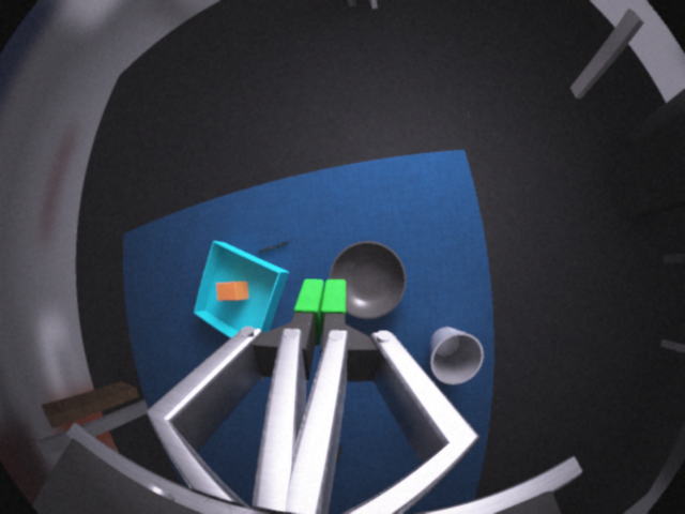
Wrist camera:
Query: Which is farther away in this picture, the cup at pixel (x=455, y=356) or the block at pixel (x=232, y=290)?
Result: The block sits farther back.
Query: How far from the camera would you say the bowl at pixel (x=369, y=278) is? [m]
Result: That's 0.423 metres.
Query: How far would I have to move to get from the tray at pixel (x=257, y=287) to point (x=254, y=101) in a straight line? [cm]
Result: Approximately 181.5 centimetres.
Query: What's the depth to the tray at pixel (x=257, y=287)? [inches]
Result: 18.4 inches.
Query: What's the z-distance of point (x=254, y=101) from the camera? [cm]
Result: It's about 161.5 centimetres away.
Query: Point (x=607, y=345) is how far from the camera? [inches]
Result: About 37.6 inches.
